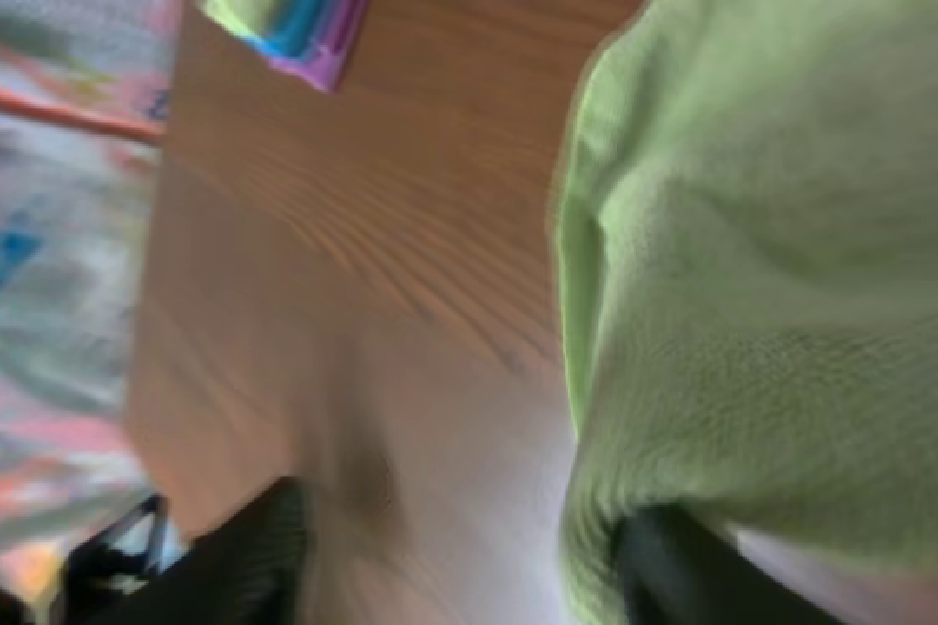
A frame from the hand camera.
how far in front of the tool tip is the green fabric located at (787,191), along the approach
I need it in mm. Estimated 155 mm.
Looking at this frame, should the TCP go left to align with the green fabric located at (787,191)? no
